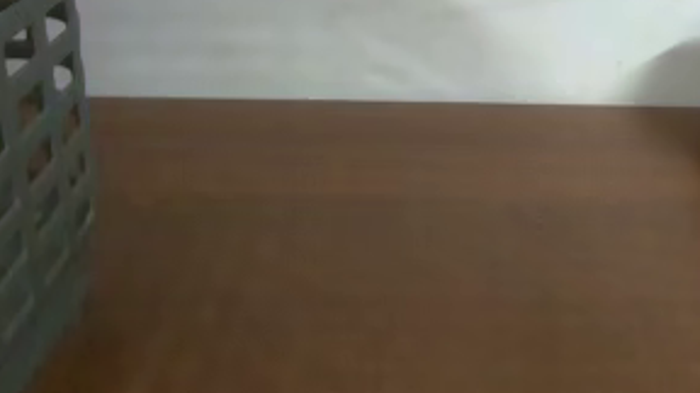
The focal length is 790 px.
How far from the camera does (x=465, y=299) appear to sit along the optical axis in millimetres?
409

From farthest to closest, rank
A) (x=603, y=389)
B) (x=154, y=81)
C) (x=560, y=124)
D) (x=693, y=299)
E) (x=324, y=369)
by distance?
(x=154, y=81)
(x=560, y=124)
(x=693, y=299)
(x=324, y=369)
(x=603, y=389)

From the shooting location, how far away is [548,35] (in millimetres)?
594

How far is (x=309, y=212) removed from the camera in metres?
0.49

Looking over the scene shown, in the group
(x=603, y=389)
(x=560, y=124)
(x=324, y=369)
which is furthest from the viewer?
(x=560, y=124)

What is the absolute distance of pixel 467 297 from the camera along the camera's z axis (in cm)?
41.1

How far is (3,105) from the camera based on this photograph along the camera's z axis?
30.1 cm

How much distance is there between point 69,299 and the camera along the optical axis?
0.39 meters

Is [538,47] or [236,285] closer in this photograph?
[236,285]

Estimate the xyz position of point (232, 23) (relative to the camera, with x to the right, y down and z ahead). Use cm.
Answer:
(-8.6, -13.1, 62.1)

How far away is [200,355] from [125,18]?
1.103ft

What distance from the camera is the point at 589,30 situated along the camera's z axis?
0.59 metres

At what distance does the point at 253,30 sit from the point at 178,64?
0.07 m

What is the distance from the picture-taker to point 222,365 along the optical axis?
0.38 meters

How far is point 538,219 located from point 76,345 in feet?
0.86

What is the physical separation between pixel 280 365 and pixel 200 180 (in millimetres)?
192

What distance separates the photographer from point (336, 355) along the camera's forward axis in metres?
0.38

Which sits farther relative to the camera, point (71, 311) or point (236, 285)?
point (236, 285)

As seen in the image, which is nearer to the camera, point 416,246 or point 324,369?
point 324,369

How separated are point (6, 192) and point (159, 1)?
0.34 metres

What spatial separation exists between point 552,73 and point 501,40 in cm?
5.0

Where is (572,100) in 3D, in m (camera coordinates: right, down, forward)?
(0.179, -0.077, 0.617)

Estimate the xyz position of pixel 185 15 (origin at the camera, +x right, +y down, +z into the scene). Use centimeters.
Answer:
(-12.0, -13.6, 62.3)
